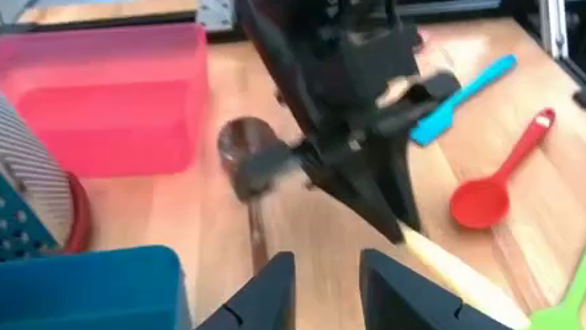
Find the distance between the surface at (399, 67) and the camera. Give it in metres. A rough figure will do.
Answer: About 0.26m.
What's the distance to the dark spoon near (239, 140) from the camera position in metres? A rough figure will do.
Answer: About 0.41m.
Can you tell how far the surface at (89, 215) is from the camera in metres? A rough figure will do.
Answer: About 0.36m.
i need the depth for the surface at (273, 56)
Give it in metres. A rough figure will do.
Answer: About 0.31m.
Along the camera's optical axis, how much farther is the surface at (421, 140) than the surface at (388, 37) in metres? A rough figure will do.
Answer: About 0.17m.
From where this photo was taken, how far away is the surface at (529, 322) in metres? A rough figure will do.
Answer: About 0.28m.
